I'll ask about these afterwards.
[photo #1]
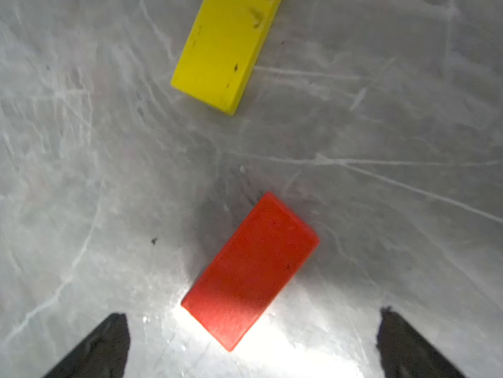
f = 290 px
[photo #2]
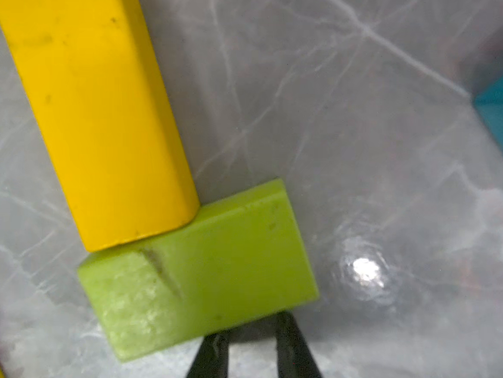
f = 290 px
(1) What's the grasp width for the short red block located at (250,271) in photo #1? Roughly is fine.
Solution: 3 cm.
